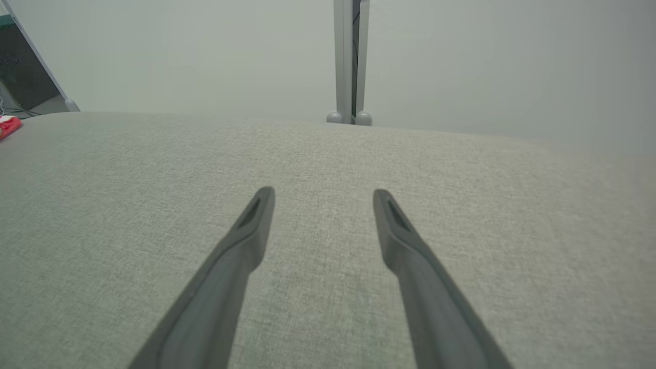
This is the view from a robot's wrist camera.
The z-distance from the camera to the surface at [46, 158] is 27.5 centimeters.
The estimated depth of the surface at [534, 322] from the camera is 12.5 centimeters.
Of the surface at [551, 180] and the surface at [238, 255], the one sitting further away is the surface at [551, 180].
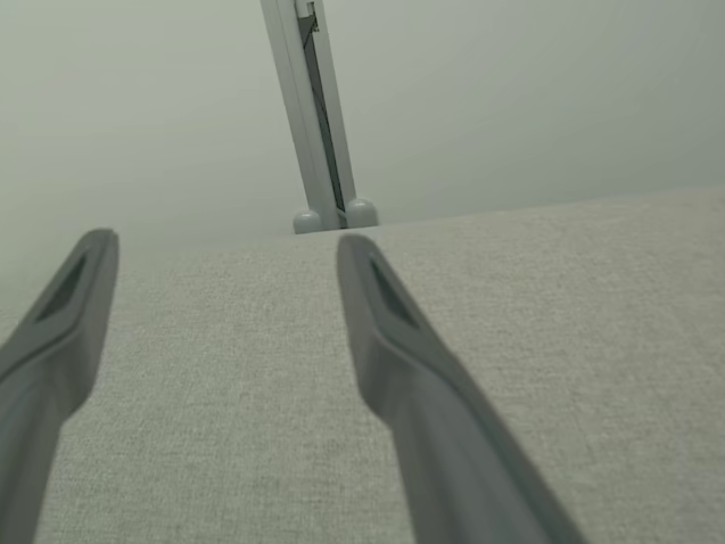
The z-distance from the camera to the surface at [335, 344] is 31.7 centimeters.
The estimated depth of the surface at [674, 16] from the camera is 60.8 centimeters.
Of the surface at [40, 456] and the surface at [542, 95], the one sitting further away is the surface at [542, 95].
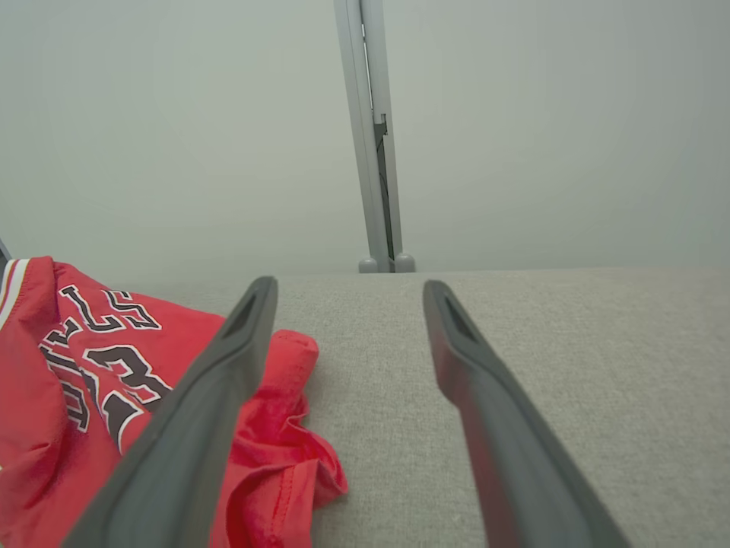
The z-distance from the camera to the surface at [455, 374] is 8.5 centimeters.
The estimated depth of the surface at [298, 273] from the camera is 76.0 centimeters.
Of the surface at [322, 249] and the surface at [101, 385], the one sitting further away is the surface at [322, 249].
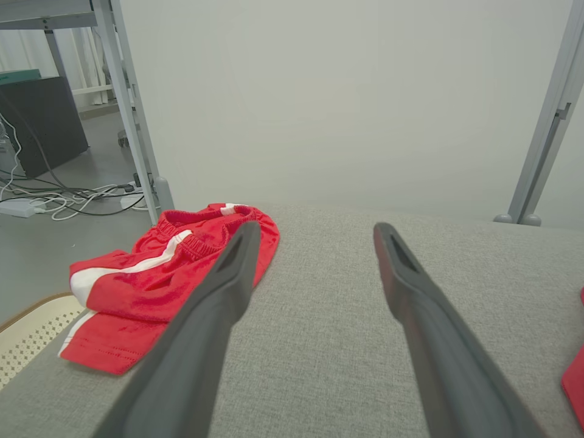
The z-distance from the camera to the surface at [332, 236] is 38.6 centimeters.
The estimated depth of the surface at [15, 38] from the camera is 231.7 centimeters.
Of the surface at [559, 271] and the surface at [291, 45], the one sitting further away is the surface at [291, 45].
